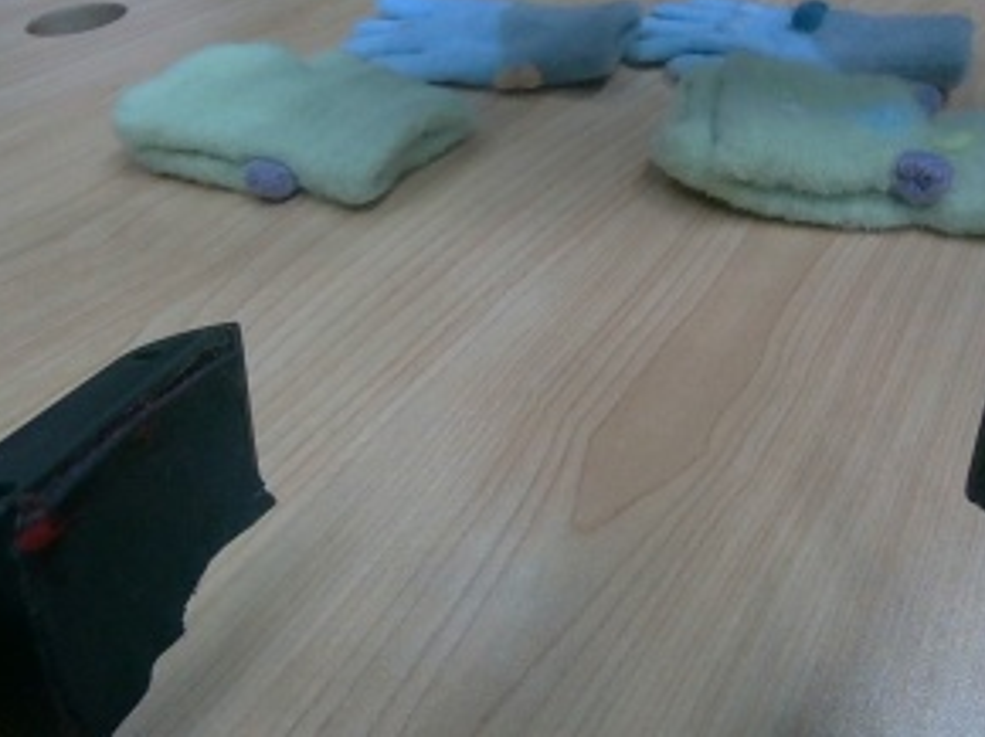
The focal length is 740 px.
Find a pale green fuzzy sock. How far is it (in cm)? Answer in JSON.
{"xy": [259, 120], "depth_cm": 24.5}
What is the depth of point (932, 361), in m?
0.175
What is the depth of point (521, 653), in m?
0.127
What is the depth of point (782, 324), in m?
0.187
